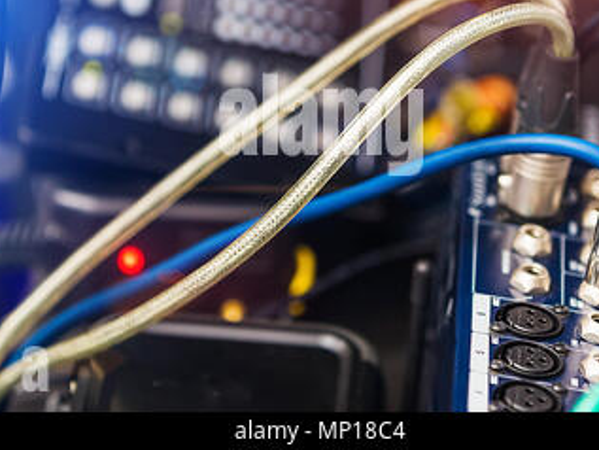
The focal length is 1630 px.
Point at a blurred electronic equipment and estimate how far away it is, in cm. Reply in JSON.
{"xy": [216, 365], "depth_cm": 65.1}
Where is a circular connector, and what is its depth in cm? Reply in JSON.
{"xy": [528, 360], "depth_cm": 57.5}
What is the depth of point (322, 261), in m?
0.78
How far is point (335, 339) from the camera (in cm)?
65.7
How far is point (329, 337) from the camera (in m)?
0.66
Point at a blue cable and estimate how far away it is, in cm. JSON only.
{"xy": [333, 207], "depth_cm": 62.1}
